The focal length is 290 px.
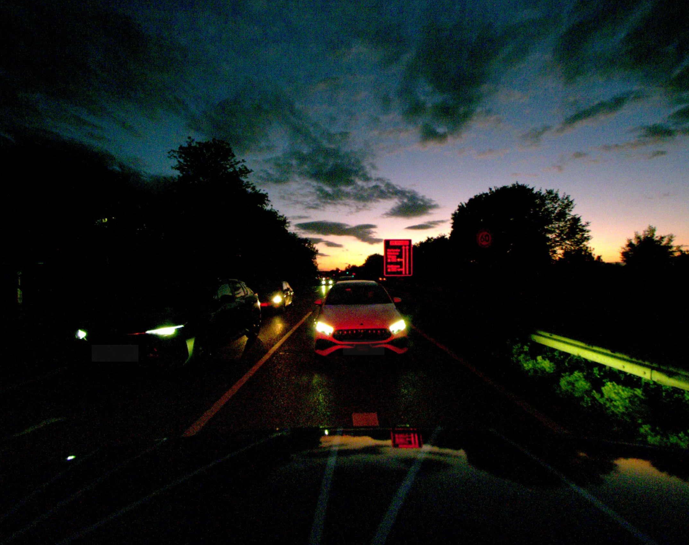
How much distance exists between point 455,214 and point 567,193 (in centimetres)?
1291

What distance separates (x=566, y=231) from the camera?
3197cm

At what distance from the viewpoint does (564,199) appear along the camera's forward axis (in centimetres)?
2935

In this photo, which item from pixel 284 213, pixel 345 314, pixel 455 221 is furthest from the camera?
pixel 284 213

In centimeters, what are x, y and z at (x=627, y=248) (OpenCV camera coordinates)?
(2913, -248, 3061)

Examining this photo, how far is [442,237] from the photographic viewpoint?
54.8 meters

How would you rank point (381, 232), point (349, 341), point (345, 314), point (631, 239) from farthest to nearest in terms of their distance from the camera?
point (631, 239)
point (381, 232)
point (345, 314)
point (349, 341)

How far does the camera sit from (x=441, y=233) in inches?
2260

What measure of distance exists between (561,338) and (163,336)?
19.4 ft

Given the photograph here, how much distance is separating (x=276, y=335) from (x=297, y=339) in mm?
1011

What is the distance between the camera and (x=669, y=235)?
2889 cm

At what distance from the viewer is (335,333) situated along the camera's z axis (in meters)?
5.02

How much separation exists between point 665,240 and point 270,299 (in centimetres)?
3738

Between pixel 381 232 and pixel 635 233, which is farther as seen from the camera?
pixel 635 233

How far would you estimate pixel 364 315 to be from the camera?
5.75 meters

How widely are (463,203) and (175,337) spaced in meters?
39.8

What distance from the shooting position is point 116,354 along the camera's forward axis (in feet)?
13.6

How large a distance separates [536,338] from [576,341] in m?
0.54

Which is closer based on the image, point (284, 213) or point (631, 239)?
point (631, 239)

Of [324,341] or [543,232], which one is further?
[543,232]

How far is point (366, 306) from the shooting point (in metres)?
6.78

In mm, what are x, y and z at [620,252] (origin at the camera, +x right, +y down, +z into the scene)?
(28830, -2084, 31065)

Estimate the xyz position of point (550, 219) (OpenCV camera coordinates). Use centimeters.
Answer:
(2005, -513, 2892)
